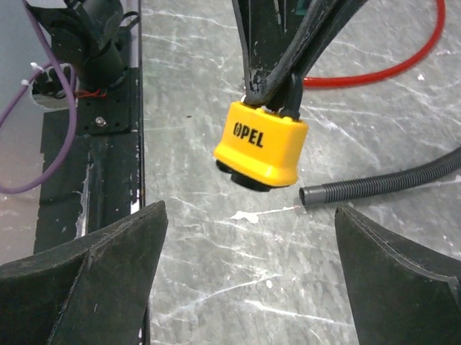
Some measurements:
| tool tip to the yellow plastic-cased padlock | 1.3 in. |
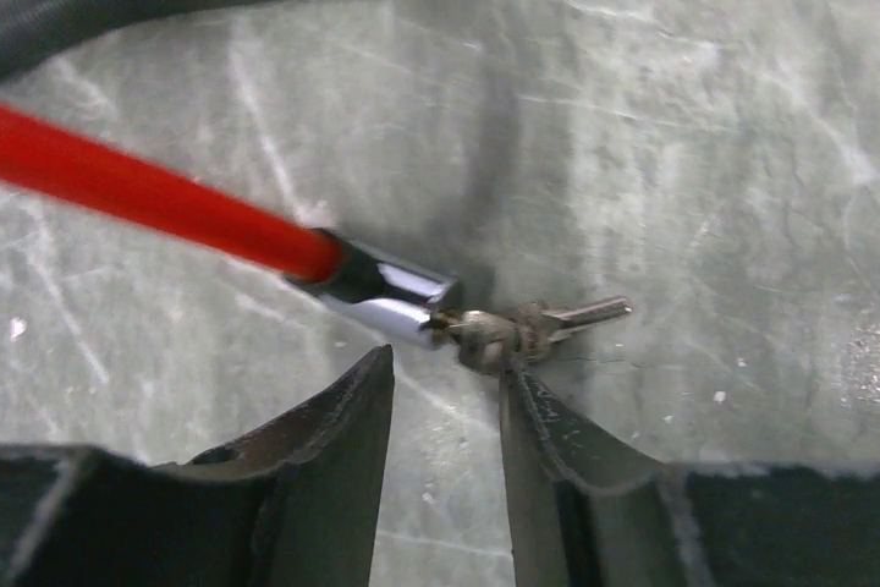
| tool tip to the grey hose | 10.3 in. |
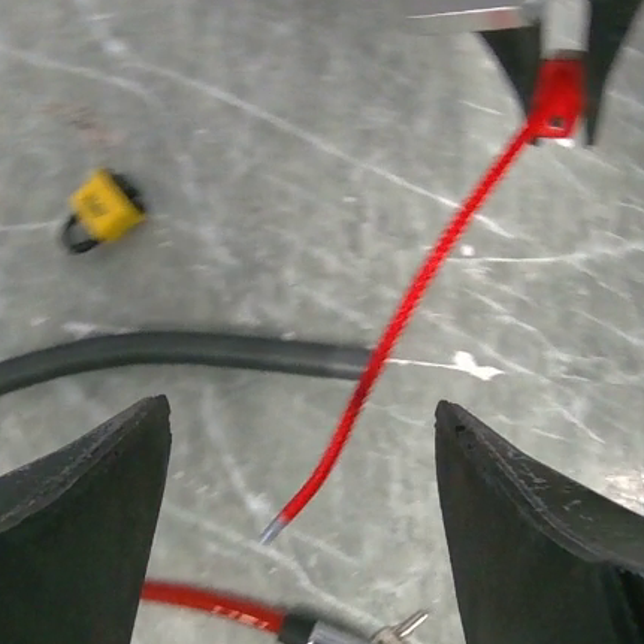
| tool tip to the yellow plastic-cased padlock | 14.9 in. |
